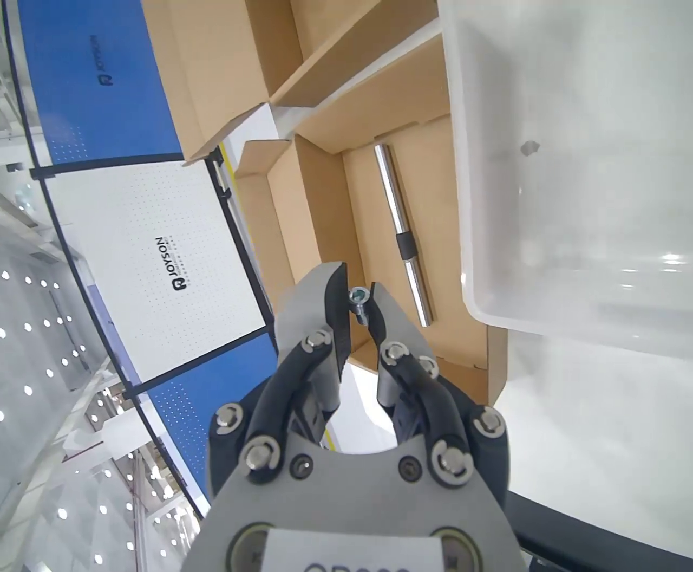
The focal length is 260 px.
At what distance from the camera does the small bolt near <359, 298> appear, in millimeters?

126 millimeters

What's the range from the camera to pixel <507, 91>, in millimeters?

194 millimeters

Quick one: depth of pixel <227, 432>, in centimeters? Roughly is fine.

7 centimeters

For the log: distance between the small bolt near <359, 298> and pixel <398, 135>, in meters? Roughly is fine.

0.25 meters

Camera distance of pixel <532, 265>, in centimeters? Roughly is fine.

23 centimeters

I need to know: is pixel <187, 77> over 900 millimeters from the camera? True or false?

false

